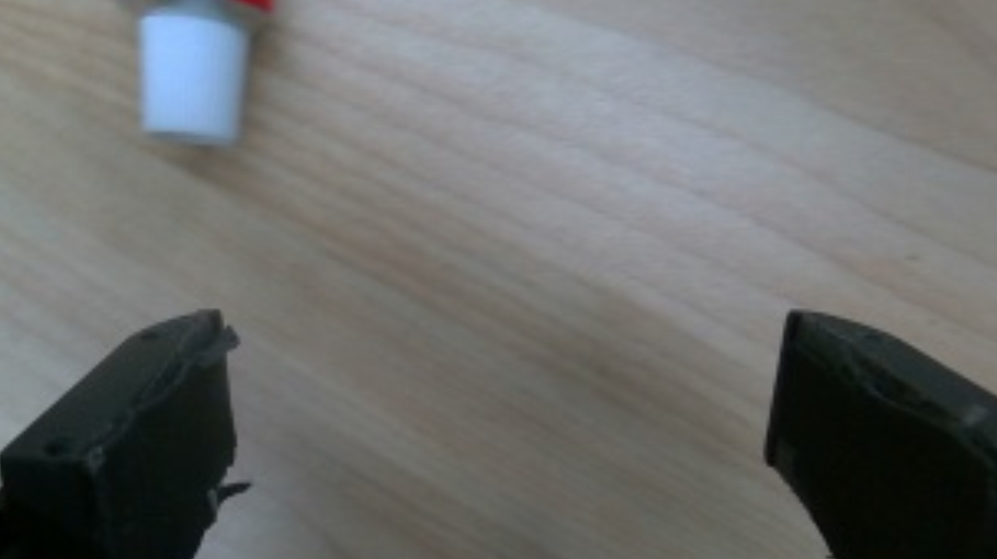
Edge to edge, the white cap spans 1.4 centimeters.
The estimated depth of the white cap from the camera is 9.6 centimeters.
